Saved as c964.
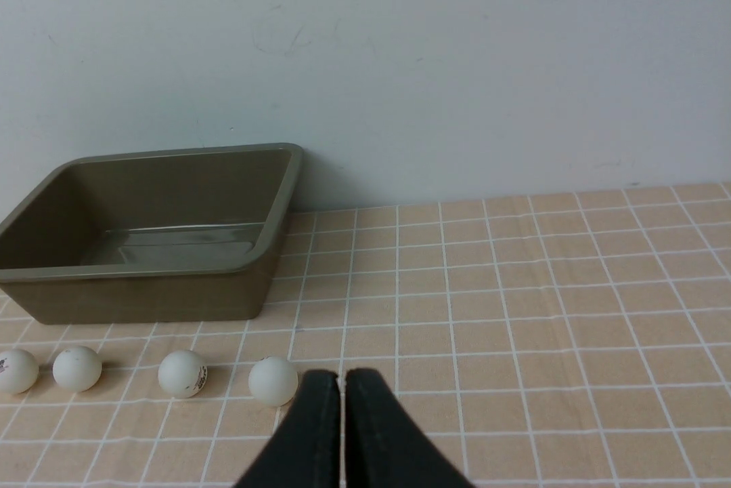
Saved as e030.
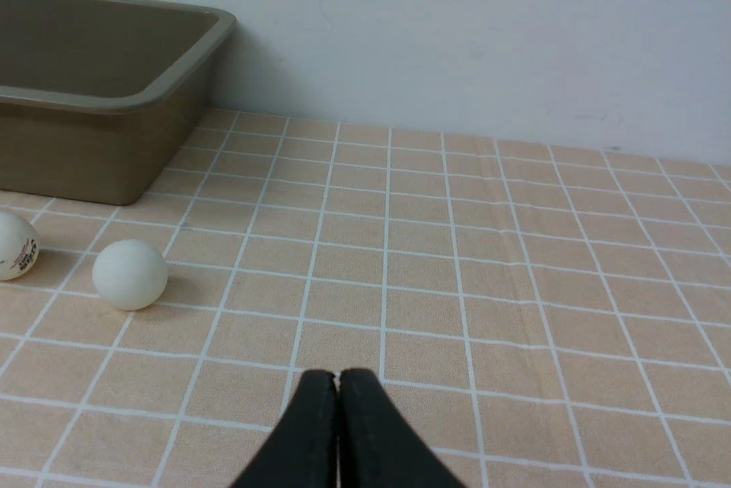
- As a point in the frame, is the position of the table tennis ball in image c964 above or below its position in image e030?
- below
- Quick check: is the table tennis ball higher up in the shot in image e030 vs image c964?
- yes
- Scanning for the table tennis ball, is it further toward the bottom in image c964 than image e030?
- yes
